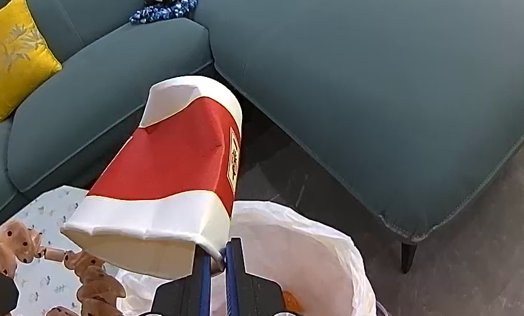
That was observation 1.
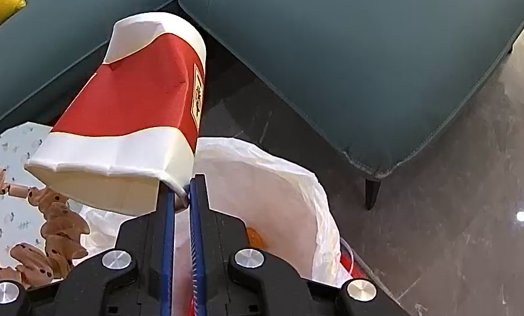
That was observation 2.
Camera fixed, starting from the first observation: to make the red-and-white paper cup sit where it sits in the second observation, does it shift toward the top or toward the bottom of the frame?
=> toward the top
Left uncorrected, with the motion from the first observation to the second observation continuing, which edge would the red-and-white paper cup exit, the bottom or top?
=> top
